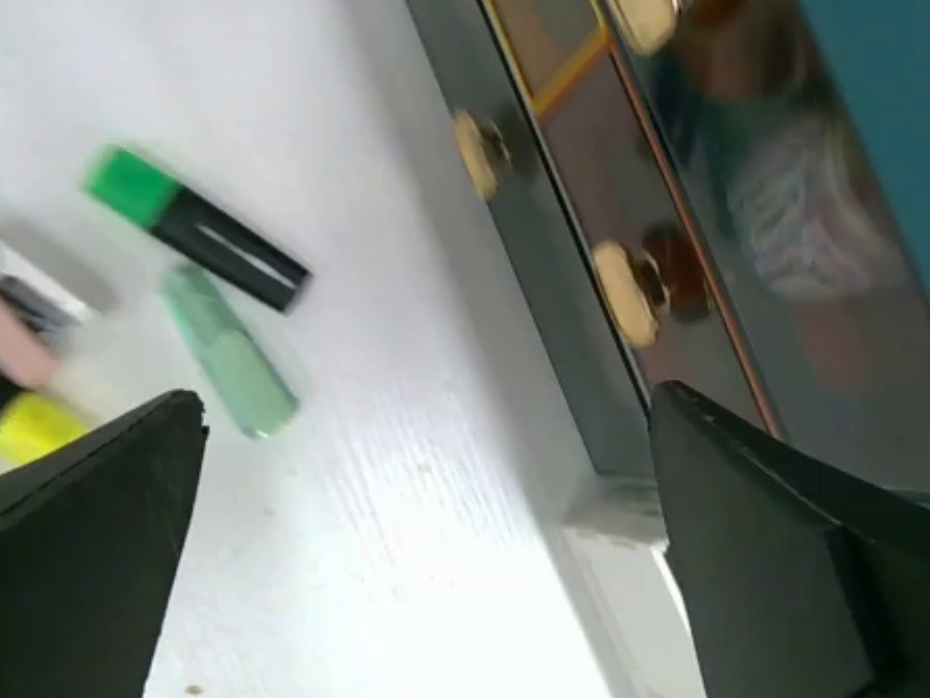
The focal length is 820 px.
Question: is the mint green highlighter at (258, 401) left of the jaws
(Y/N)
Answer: Y

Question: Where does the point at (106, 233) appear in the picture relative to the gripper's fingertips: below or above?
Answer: above

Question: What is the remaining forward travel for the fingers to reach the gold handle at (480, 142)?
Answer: 20.6 cm

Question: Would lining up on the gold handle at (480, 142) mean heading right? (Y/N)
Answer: Y

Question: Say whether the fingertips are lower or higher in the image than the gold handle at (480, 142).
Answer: lower

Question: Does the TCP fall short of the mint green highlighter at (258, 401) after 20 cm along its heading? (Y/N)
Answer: N

